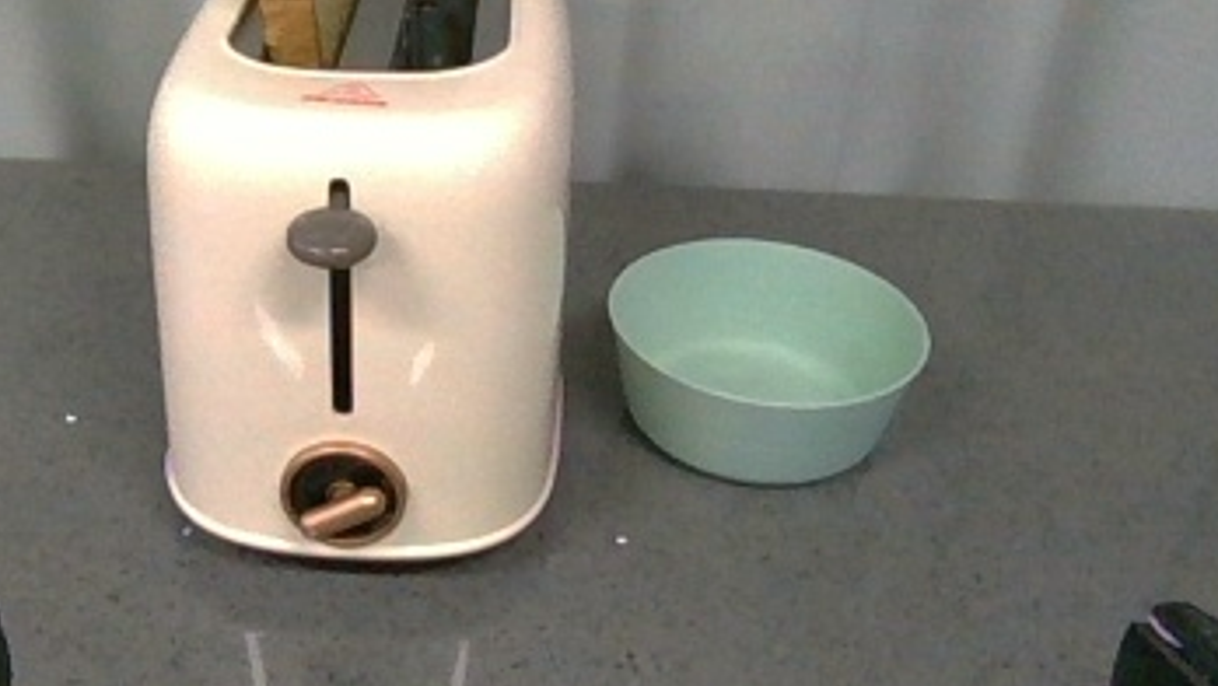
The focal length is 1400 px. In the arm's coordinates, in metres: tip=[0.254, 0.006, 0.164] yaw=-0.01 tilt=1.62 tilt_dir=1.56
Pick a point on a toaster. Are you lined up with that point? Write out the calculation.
Toaster: at (358, 292)
Spot straight below the gripper: below the image
Gap right in the image ≈ -0.023 m
Gap up in the image ≈ 0.282 m
Image right, in the arm's axes = (cos(yaw), sin(yaw)) = (cos(-0.01), sin(-0.01)) = (1.000, -0.010)
Image up, in the arm's axes = (-sin(yaw), cos(yaw)) = (0.010, 1.000)
Move = gap right × image right + gap up × image up = -0.023 × (1.000, -0.010) + 0.282 × (0.010, 1.000) = (-0.020, 0.282) m
Goal = tip + move = (0.254, 0.006) + (-0.020, 0.282) = (0.234, 0.288) m
Distance to move = √((-0.020)² + 0.282²) = 0.283 m
Lined up (within 0.02 m)? 0.283 ≥ 0.02, so no
